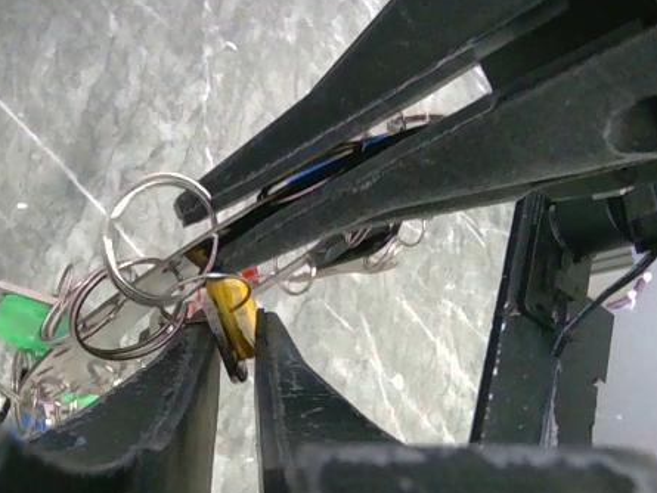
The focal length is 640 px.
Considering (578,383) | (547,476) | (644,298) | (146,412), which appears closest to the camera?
(547,476)

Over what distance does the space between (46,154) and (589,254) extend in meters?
0.442

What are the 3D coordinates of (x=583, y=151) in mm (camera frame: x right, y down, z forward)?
(36, -13, 94)

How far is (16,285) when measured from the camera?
0.330 metres

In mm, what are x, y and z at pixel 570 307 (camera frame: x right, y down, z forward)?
(203, 52, 563)

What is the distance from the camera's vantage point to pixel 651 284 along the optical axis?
0.646 m

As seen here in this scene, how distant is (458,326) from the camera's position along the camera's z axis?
0.498 m

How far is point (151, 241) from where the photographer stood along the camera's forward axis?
0.379 meters

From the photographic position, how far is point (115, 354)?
0.127 m

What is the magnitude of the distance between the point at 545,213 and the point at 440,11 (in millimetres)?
503

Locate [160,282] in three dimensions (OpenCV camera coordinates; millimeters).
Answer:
(-34, 7, 124)

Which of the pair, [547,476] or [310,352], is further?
[310,352]

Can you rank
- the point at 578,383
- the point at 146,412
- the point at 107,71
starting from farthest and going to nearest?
the point at 578,383, the point at 107,71, the point at 146,412

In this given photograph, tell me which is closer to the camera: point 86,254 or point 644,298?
point 86,254

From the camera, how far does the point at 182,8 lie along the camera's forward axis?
43.0cm

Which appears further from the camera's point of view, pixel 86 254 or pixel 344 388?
pixel 344 388

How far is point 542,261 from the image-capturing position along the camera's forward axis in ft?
1.821

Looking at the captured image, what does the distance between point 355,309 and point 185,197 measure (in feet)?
1.095

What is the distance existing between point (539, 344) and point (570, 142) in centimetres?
47.7

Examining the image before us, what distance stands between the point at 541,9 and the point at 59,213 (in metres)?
0.319

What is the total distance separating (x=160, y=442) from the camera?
74mm

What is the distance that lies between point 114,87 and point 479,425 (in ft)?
1.164

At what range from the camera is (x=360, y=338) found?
0.446 meters
